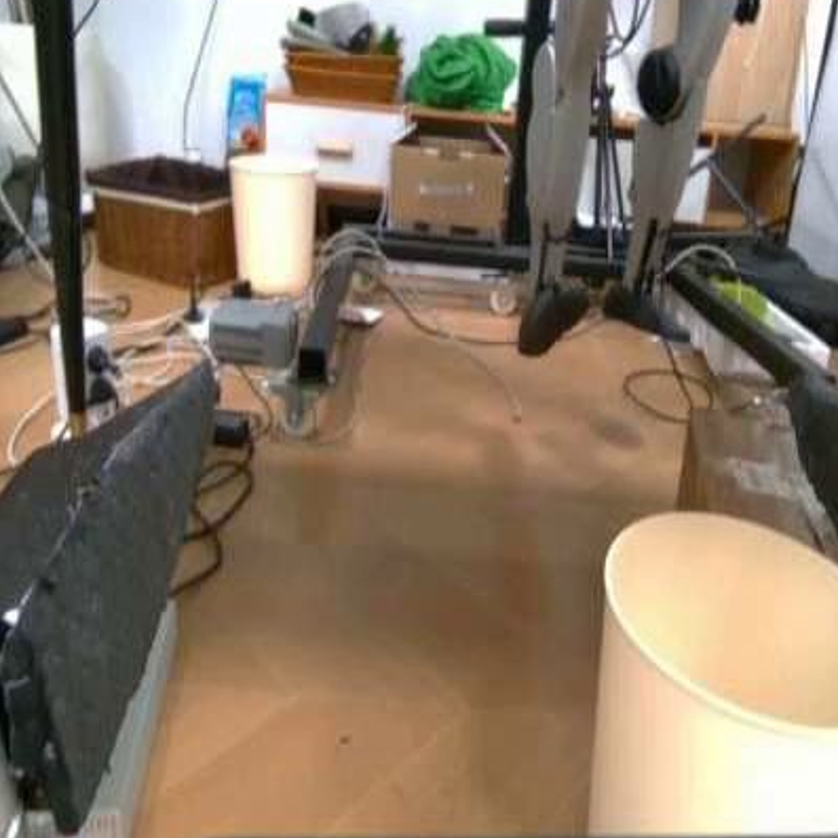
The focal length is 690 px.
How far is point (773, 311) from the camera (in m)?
1.864
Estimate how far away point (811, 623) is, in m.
0.583
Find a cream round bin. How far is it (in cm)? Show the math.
Position in the image: (271, 184)
Edges: (235, 224), (313, 224)
Span in the image = 313 - 235 = 78 px
Physical span ~ 20.8 cm
Distance from the camera = focal length * physical span / span in the image = 690 * 20.8 / 78 = 184.0 cm
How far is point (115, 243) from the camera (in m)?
1.969
